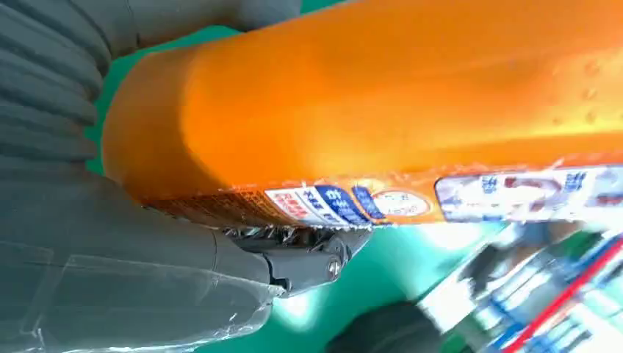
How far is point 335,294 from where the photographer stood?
527 millimetres

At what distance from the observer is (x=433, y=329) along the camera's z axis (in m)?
0.634

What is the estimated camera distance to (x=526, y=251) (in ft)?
3.090

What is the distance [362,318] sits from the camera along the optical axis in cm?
61.9

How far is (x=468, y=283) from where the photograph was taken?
0.813 m

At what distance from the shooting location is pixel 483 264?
0.800 metres
